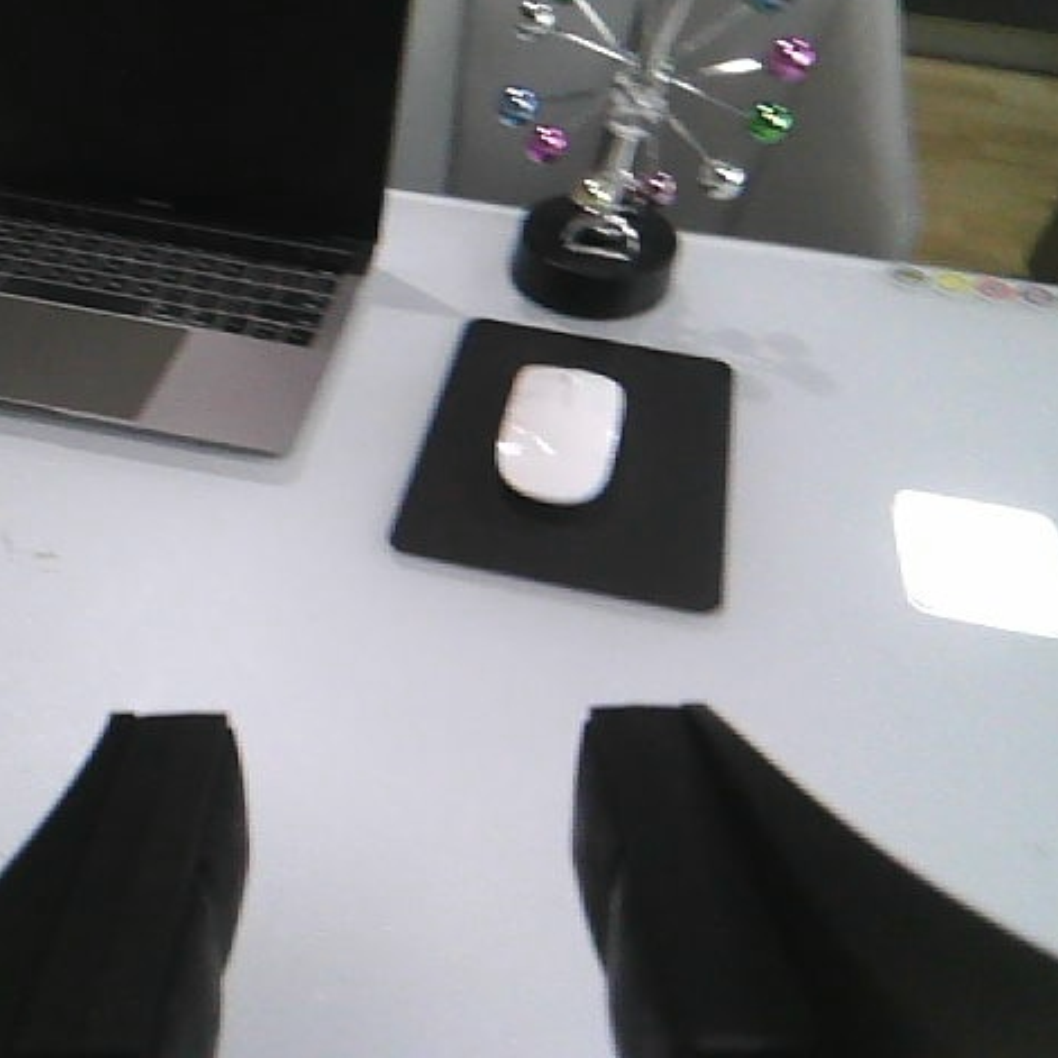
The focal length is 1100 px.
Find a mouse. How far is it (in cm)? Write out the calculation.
Pixel: (562, 418)
Endpoints: (501, 420), (618, 450)
Apparent size = √((618 − 501)² + (450 − 420)²) = 121 px
Physical size ≈ 6.2 cm
Distance = focal length × physical size ÷ apparent size = 1100 × 6.2 ÷ 121 = 56.4 cm
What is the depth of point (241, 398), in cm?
59.4
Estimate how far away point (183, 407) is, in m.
0.587
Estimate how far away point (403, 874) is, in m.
0.417
